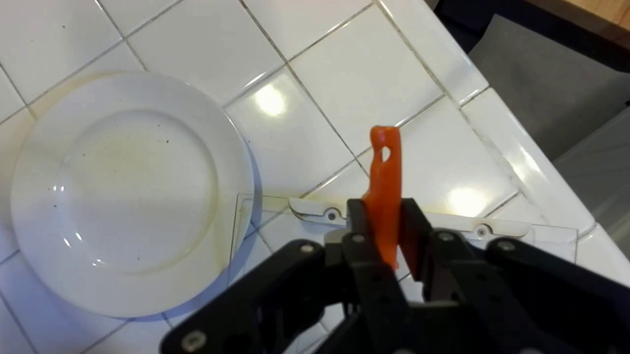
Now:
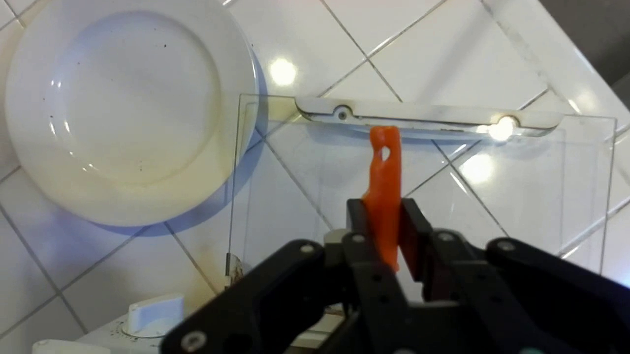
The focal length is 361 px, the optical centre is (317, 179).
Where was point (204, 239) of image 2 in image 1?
hidden
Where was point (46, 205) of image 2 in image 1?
[43, 289]
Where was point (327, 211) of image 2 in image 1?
hidden
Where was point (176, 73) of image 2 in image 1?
[177, 167]
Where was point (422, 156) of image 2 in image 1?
hidden
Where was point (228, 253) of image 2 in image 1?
hidden
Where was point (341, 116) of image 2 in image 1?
[331, 217]
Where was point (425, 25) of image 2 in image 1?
[408, 130]
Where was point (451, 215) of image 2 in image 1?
hidden
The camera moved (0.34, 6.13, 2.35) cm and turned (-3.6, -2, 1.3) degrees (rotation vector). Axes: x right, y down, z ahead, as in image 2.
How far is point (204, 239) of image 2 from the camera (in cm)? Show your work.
In image 1: hidden, so can't triangulate
Depth by eye ≈ 31.0 cm
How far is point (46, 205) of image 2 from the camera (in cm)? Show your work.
In image 1: (43, 289)
Lens distortion: small
Corrected for the turn = (43, 289) rotated by (3.6, 2, -1.3) degrees = (69, 268)
Disparity in y = 268 - 205 = 63 px
Pixels from centre = 268 - 179 = 89 px
Depth = (focal length × move down - pixels from centre × move ahead) / disparity = (361 × 6.13 - 89 × 2.35) / 63 = (2212.93 - 209.15) / 63 = 2003.78 / 63 = 31.8 cm
